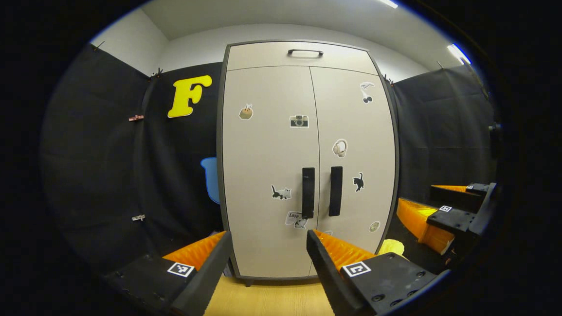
Range to the spot at (230,139) (inches)? Answer in JSON.
=> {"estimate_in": 15.7}
The spot at (341,228) — depth (inches)? Answer in JSON.
=> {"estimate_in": 15.9}
At what distance from the camera does the spot at (170,79) appear (inches)? Answer in JSON.
=> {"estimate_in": 29.8}
depth of the spot at (325,185)
(in inches) Answer in JSON.
=> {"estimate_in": 15.9}
Which would the camera see as farther away: the spot at (194,176) or the spot at (284,92)? Answer in JSON.
=> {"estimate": "spot at (194,176)"}
I'd like to know the distance between the spot at (230,139) and the spot at (376,189). (in inches) Answer in JSON.
=> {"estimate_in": 18.0}
